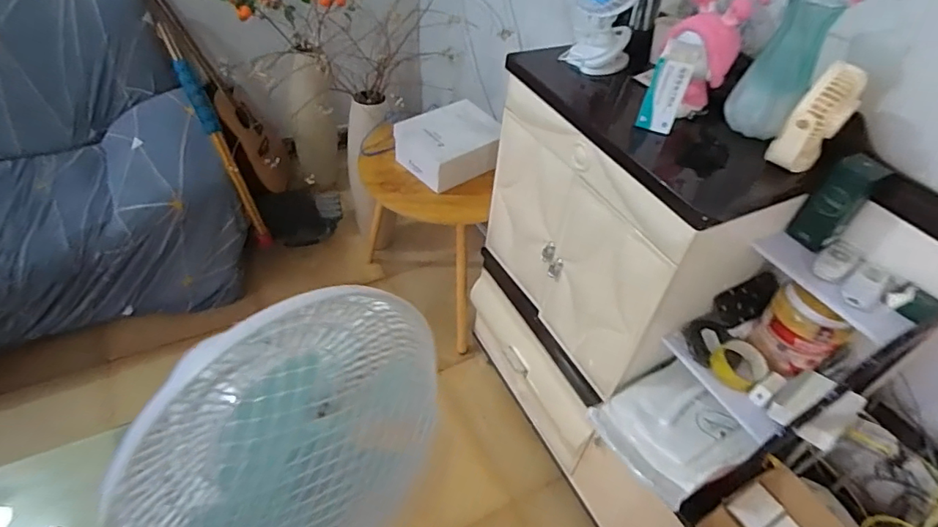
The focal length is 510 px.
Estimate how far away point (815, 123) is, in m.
0.800
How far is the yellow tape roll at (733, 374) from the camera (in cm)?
98.9
